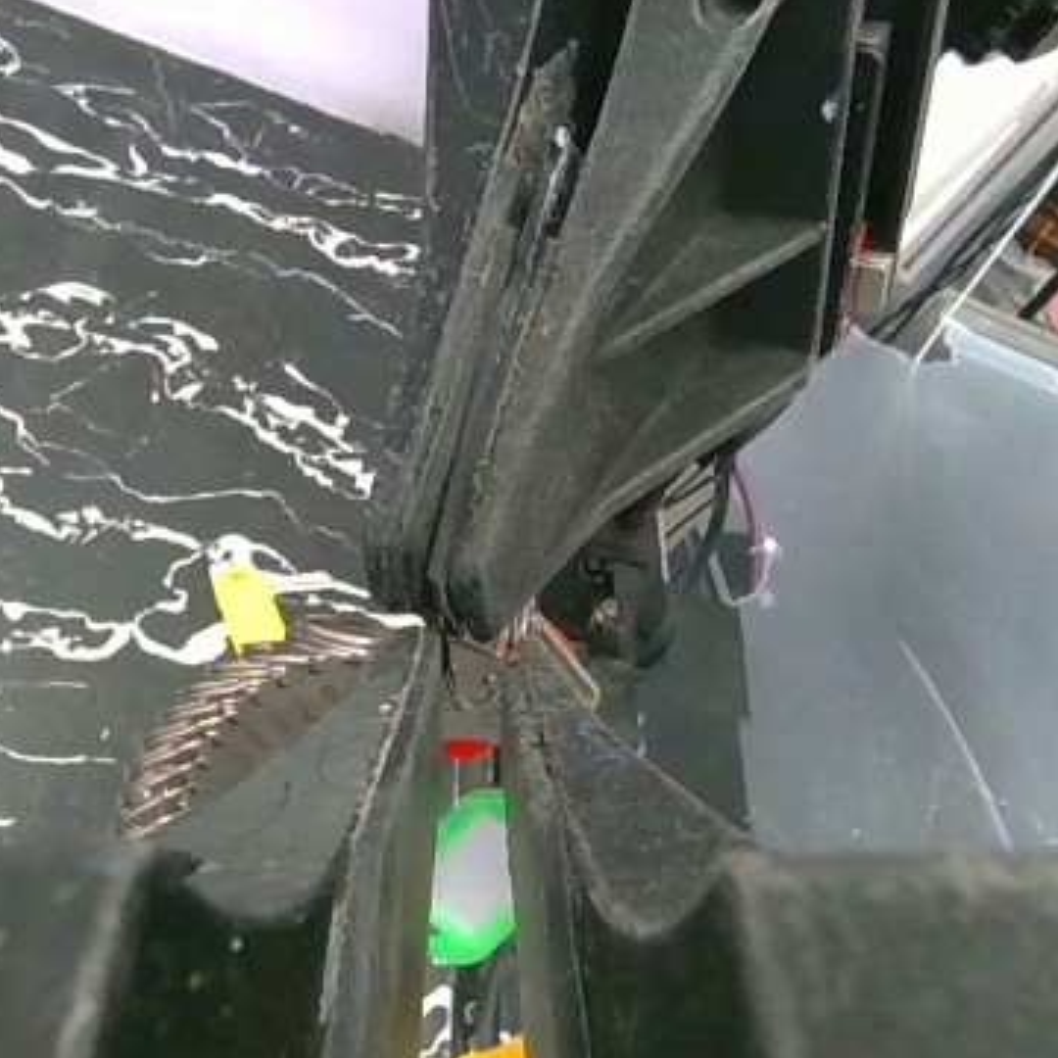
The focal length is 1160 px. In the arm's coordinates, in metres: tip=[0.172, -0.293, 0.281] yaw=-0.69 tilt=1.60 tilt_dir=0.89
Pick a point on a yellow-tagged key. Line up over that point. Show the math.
Yellow-tagged key: pixel (245, 601)
Where the gripper would land: (461, 653)
Gap right in the picture ≈ 0.019 m (measured in the arm's xy plane; from this camera angle, the point appears left of the landing spot)
Gap up in the picture ≈ 0.189 m
Picture right, in the arm's axes = (cos(yaw), sin(yaw)) = (cos(-0.69), sin(-0.69)) = (0.771, -0.637)
Picture up, in the arm's axes = (-sin(yaw), cos(yaw)) = (0.637, 0.771)
Move = gap right × picture right + gap up × picture up = 0.019 × (0.771, -0.637) + 0.189 × (0.637, 0.771) = (0.135, 0.134) m
New position = tip + move = (0.172, -0.293) + (0.135, 0.134) = (0.307, -0.159) m
Distance to move = √(0.135² + 0.134²) = 0.190 m
Lined up before the move (within 0.02 m)? 0.190 ≥ 0.02, so no
